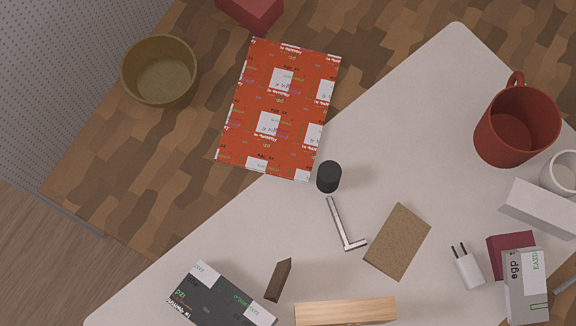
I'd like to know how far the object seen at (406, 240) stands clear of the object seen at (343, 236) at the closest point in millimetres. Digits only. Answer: 4
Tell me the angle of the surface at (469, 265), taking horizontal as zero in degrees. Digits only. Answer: 0
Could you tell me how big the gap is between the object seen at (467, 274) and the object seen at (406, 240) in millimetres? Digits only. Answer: 34
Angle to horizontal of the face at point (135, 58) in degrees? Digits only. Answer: 74
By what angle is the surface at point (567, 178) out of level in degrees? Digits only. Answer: 0
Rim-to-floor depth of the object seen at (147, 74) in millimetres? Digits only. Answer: 40
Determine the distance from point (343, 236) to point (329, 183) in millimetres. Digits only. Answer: 79
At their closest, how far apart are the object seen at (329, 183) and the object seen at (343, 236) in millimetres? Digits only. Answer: 5
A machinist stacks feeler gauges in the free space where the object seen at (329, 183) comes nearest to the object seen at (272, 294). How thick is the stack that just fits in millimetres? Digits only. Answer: 111
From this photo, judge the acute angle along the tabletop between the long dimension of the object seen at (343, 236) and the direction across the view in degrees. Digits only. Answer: 71
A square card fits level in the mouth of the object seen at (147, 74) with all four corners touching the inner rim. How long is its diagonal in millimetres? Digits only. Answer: 100
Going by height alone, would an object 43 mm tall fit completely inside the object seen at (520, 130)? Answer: Yes.
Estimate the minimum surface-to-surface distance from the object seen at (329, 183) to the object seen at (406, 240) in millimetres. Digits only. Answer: 78
